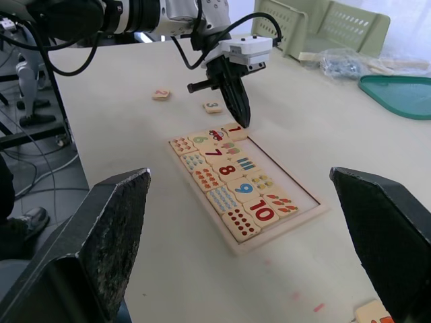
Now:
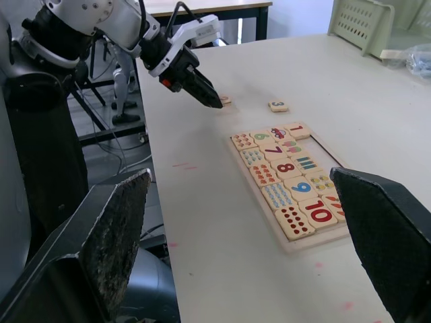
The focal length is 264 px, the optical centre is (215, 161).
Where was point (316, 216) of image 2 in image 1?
[260, 215]
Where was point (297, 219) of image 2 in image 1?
[243, 220]
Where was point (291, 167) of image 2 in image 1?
[233, 169]
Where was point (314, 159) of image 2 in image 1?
[253, 160]
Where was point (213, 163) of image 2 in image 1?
[154, 170]
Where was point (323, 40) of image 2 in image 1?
hidden
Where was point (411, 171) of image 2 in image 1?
[333, 164]
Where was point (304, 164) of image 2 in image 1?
[244, 165]
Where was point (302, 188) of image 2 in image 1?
[244, 189]
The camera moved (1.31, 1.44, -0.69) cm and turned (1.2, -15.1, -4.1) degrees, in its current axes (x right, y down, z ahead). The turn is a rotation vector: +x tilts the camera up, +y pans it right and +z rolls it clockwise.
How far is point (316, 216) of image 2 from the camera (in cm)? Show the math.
In image 1: (260, 215)
Lens distortion: small
Corrected for the turn = (260, 215) rotated by (-1.2, 15.1, 4.1) degrees = (332, 232)
Disparity in x = 332 - 316 = 16 px
Pixels from centre = 332 - 215 = 117 px
Depth = (focal length * move right - pixels from centre * move ahead) / disparity = (264 * 1.31 - 117 * (-0.69)) / 16 = (345.84 - (-80.73)) / 16 = 426.57 / 16 = 26.7 cm
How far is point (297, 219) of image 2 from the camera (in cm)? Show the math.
In image 1: (243, 220)
Lens distortion: small
Corrected for the turn = (243, 220) rotated by (-1.2, 15.1, 4.1) degrees = (312, 234)
Disparity in x = 312 - 297 = 15 px
Pixels from centre = 312 - 215 = 97 px
Depth = (focal length * move right - pixels from centre * move ahead) / disparity = (264 * 1.31 - 97 * (-0.69)) / 15 = (345.84 - (-66.93)) / 15 = 412.77 / 15 = 27.5 cm
